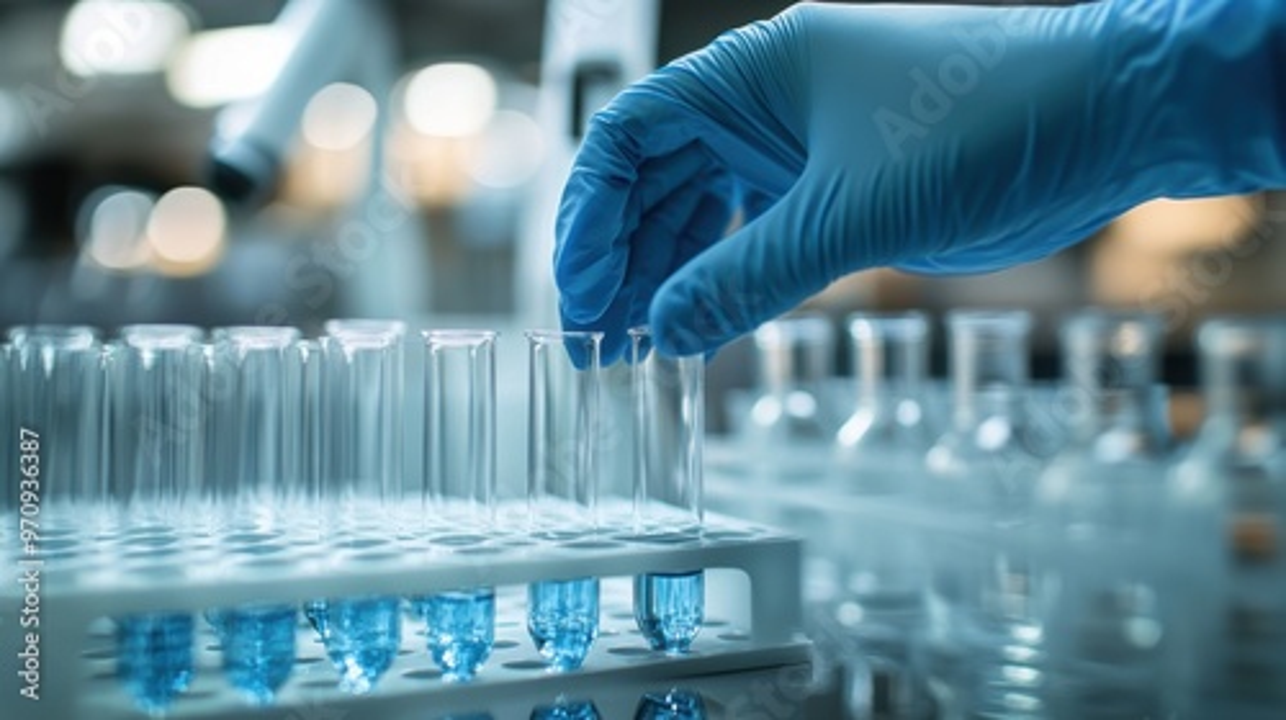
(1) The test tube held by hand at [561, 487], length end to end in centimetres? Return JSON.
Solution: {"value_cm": 7.8}
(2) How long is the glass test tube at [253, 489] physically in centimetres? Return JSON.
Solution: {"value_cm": 9.0}
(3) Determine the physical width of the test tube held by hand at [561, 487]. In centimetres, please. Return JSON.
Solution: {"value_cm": 1.5}
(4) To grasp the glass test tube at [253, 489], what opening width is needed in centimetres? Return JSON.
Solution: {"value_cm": 1.8}
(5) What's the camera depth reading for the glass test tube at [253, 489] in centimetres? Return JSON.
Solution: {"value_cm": 45.1}
